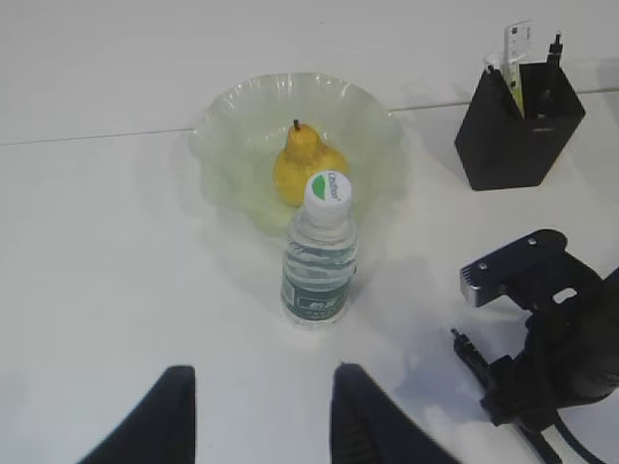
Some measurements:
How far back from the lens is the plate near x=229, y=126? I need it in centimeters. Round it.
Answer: 61
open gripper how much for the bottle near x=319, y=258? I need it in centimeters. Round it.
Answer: 5
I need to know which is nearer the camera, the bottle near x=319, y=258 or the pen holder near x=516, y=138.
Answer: bottle
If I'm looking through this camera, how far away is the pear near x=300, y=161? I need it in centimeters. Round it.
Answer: 54
